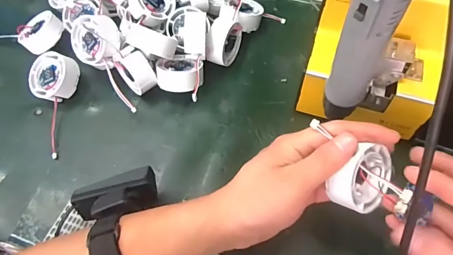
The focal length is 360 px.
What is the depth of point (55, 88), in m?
0.390
